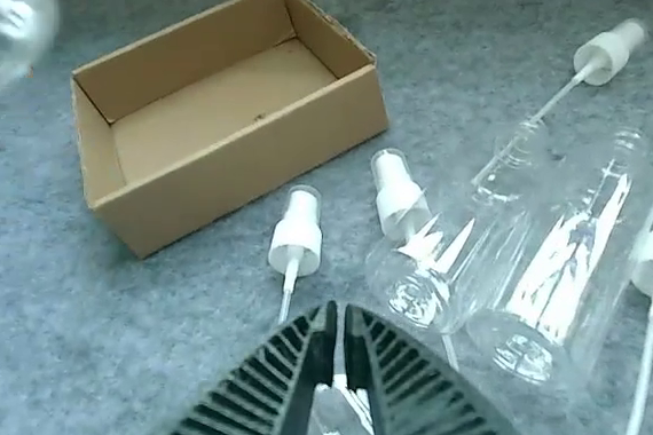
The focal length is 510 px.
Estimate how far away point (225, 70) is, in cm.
37.1
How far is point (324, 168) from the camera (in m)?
0.282
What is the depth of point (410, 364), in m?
0.102
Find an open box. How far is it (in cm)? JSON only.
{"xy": [238, 169], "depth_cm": 25.8}
